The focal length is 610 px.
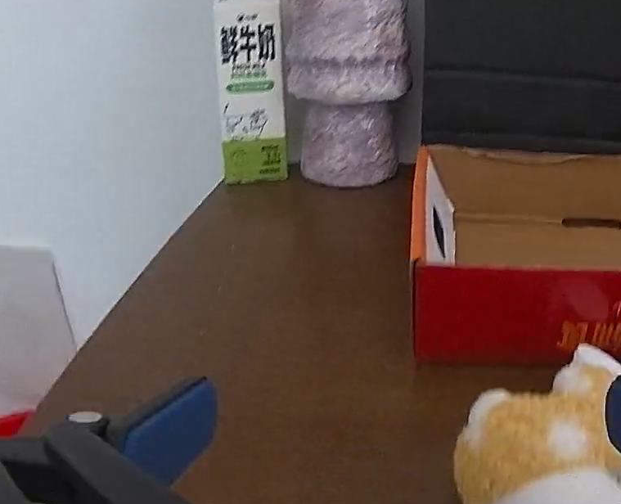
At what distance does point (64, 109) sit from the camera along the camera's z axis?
806 mm

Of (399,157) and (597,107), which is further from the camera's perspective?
(399,157)

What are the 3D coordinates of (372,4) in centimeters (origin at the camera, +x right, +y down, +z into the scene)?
(5.5, -23.9, 55.6)

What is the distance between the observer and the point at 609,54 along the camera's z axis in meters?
0.530

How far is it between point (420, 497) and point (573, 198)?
0.354 m

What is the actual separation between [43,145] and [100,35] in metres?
0.193

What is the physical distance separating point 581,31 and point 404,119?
224mm

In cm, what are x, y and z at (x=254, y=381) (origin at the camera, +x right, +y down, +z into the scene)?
(-3.5, 7.8, 36.5)

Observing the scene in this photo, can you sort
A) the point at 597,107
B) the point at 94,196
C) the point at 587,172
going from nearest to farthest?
1. the point at 587,172
2. the point at 597,107
3. the point at 94,196

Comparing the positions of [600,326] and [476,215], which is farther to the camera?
[476,215]

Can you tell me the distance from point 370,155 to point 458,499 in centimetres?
43.4

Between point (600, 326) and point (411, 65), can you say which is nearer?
point (600, 326)

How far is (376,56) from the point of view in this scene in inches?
22.81

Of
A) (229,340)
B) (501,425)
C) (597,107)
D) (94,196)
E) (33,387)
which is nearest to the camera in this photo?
(501,425)

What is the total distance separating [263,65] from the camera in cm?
62.9

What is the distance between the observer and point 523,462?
0.713 ft

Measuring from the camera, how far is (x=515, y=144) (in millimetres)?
594

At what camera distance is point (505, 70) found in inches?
22.28

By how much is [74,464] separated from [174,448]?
39 mm

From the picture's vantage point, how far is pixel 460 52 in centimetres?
56.9

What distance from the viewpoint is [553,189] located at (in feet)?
1.711

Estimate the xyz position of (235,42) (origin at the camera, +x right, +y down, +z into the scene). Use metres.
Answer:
(-0.084, -0.219, 0.618)

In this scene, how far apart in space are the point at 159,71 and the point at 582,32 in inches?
20.30
